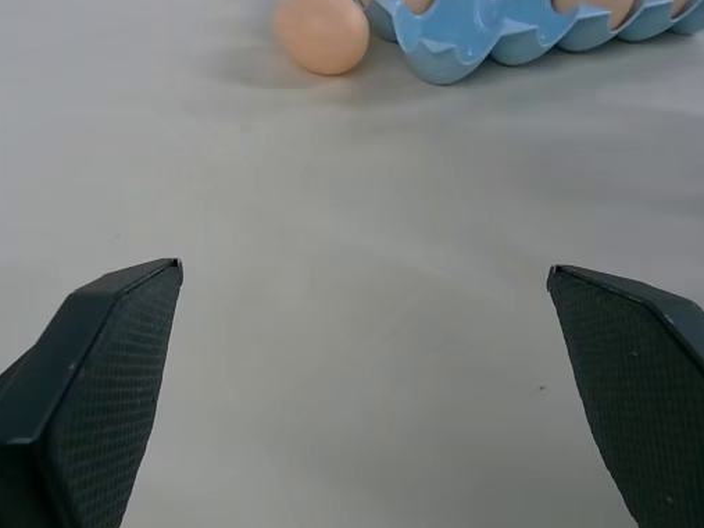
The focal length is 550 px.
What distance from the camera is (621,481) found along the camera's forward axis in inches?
3.20

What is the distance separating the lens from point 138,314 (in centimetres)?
8.0

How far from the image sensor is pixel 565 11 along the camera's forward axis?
0.920 ft

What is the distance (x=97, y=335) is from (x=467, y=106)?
22.8 cm

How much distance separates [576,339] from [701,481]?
0.109 feet

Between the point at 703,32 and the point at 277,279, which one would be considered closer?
the point at 277,279

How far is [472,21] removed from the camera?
267 millimetres

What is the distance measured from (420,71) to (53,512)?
0.792ft

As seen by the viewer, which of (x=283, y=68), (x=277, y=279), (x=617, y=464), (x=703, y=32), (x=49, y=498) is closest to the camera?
(x=49, y=498)

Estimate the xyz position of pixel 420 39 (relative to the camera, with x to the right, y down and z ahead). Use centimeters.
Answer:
(3.2, -10.8, 26.2)

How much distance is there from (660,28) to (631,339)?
0.954 feet

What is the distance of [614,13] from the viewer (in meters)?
0.271

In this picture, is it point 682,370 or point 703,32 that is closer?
point 682,370

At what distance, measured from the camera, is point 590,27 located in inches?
10.73

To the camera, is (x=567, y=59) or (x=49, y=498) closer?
(x=49, y=498)

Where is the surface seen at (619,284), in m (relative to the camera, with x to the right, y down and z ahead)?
(0.041, 0.003, 0.086)

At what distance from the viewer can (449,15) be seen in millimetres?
267

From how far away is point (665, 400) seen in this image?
0.233ft

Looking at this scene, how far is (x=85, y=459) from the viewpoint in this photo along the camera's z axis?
0.063 metres

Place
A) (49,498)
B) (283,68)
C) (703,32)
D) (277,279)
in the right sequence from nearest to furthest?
(49,498), (277,279), (283,68), (703,32)

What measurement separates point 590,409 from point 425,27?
0.735 ft

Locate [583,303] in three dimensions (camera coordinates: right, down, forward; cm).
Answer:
(3.9, 0.7, 9.4)

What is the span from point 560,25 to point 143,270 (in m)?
0.263
